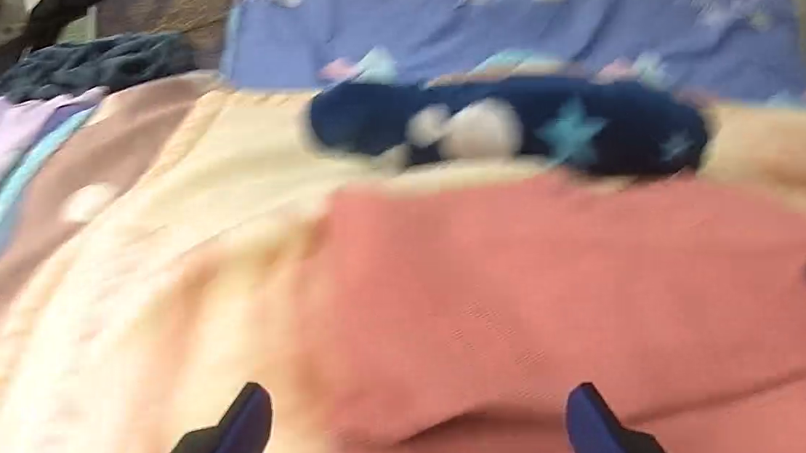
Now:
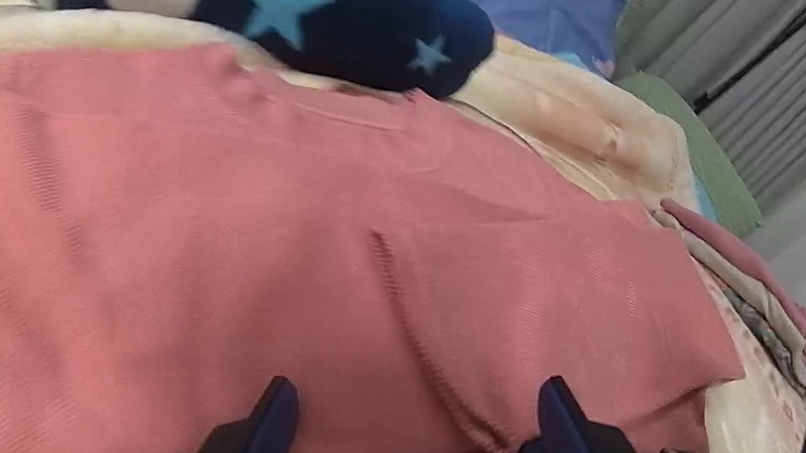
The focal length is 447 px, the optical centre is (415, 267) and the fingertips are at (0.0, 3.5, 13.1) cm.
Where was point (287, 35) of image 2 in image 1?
[585, 155]
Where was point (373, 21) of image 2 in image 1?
[635, 130]
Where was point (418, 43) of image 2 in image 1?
[670, 139]
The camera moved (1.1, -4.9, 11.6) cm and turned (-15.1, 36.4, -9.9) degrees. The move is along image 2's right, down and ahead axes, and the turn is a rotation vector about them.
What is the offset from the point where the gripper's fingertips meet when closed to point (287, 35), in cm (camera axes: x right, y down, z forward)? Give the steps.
Same point in image 1: (585, 155)
Lens distortion: too large to triangulate
Depth by eye ≈ 21.6 cm
Right of the camera ≈ -7.1 cm
Down from the camera ≈ -12.8 cm
From the fingertips = (right, down, depth) - fingertips = (-7.1, -12.8, 21.6) - (0.0, 3.5, 13.1) = (-7.1, -16.3, 8.5) cm
Would the fingertips close on that exact spot? no
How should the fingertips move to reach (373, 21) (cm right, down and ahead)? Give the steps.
Same point in image 1: (635, 130)
Lens distortion: too large to triangulate
Depth by eye ≈ 22.3 cm
Right of the camera ≈ -2.4 cm
Down from the camera ≈ -13.8 cm
From the fingertips = (right, down, depth) - fingertips = (-2.4, -13.8, 22.3) - (0.0, 3.5, 13.1) = (-2.4, -17.3, 9.2) cm
Would the fingertips close on that exact spot? no
